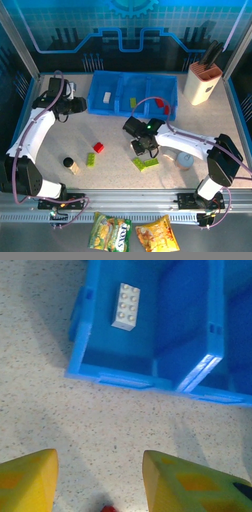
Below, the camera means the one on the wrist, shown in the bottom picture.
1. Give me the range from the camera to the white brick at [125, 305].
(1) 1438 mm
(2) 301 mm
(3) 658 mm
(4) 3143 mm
2
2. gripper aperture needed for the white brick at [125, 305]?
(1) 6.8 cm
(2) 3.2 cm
2
